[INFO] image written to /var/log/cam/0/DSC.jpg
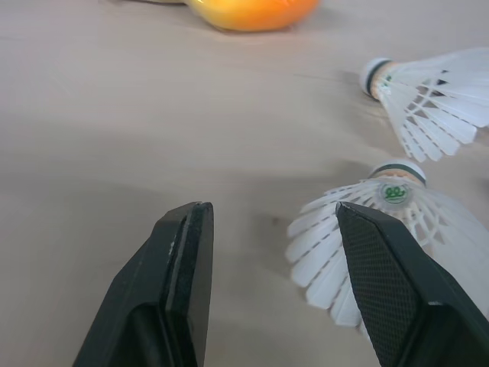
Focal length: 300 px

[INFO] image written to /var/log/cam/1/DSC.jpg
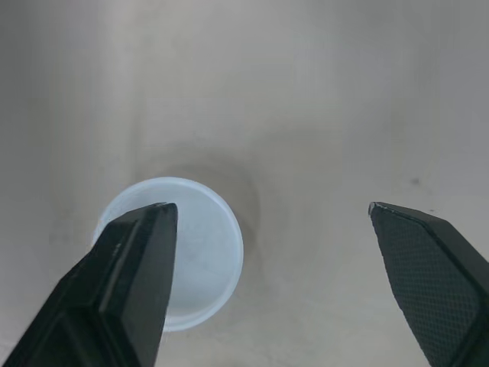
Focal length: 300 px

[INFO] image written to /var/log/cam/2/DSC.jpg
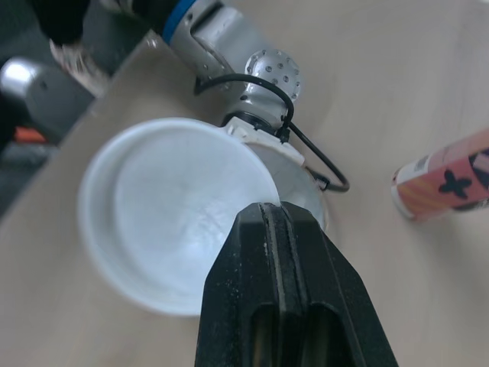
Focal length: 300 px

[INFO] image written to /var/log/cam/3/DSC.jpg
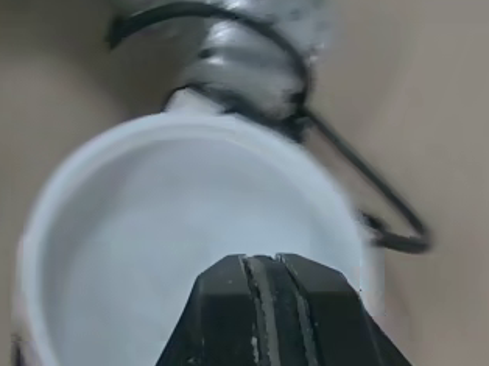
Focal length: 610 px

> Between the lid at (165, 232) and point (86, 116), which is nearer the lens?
the lid at (165, 232)
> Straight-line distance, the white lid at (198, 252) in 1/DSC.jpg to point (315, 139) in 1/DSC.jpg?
approximately 0.071m
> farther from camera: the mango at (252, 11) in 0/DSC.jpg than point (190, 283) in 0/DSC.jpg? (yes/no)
yes
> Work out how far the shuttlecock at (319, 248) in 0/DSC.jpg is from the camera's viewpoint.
approximately 0.123m
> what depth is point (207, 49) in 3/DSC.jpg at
approximately 0.233m
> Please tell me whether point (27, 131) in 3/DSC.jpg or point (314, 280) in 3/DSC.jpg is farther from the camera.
point (27, 131) in 3/DSC.jpg
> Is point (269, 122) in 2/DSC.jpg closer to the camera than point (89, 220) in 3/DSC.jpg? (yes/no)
no
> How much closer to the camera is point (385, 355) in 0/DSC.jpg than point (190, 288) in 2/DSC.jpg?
0.042m
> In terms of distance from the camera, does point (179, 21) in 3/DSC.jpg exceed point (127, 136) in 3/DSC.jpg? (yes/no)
yes
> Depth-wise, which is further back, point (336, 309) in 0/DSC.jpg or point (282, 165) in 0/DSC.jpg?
point (282, 165) in 0/DSC.jpg
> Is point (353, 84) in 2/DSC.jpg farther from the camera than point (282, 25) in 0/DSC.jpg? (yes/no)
yes
